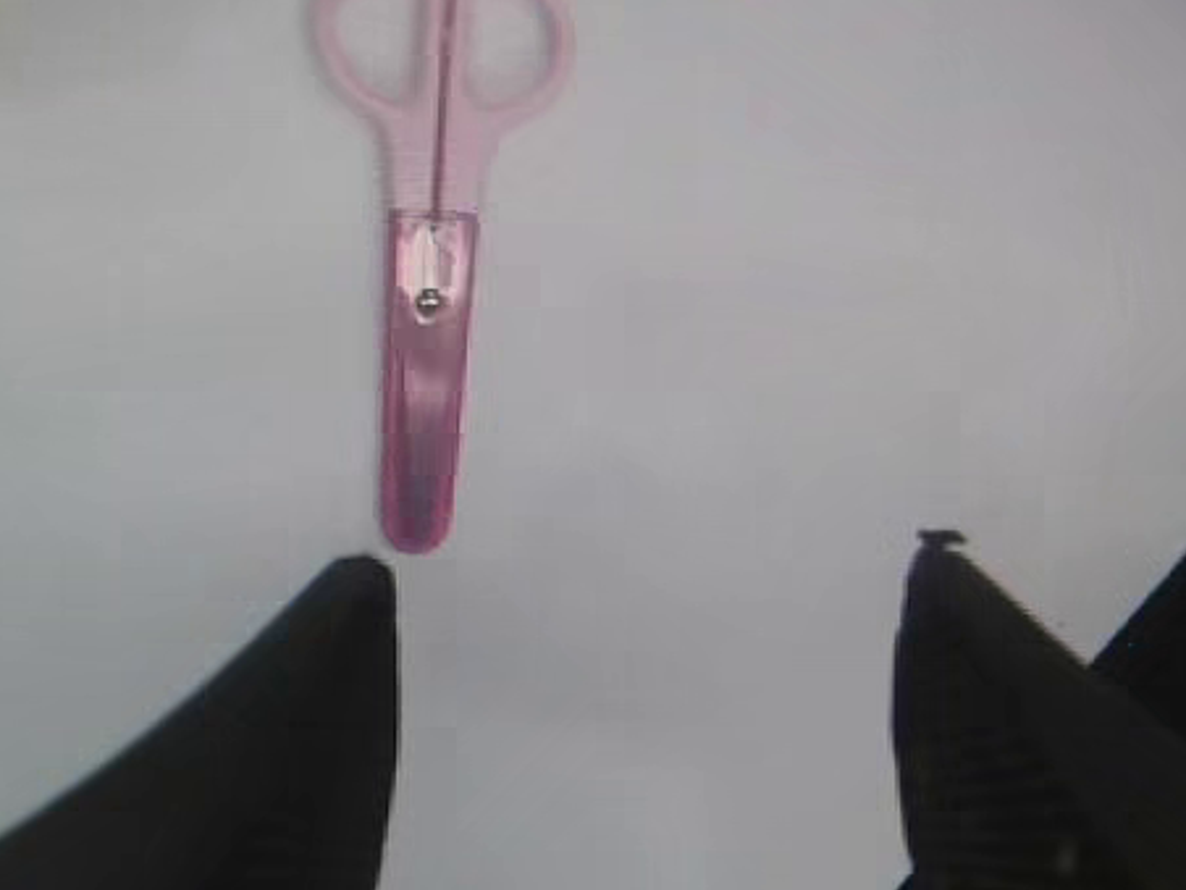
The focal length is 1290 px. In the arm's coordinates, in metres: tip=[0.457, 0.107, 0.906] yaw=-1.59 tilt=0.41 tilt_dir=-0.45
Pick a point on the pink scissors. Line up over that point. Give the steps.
Pink scissors: pixel (434, 221)
Where the gripper would land: (507, 461)
Offset right in the image ~ -0.016 m
Offset up in the image ~ 0.049 m
Image right, in the arm's axes = (cos(yaw), sin(yaw)) = (cos(-1.59), sin(-1.59)) = (-0.019, -1.000)
Image up, in the arm's axes = (-sin(yaw), cos(yaw)) = (1.000, -0.019)
Move = offset right * image right + offset up * image up = -0.016 * (-0.019, -1.000) + 0.049 * (1.000, -0.019) = (0.049, 0.015) m
Goal = tip + move = (0.457, 0.107) + (0.049, 0.015) = (0.506, 0.122) m
Length of the move = sqrt(0.049**2 + 0.015**2) = 0.051 m
Lined up before moving (within 0.02 m)? 0.051 >= 0.02, so no
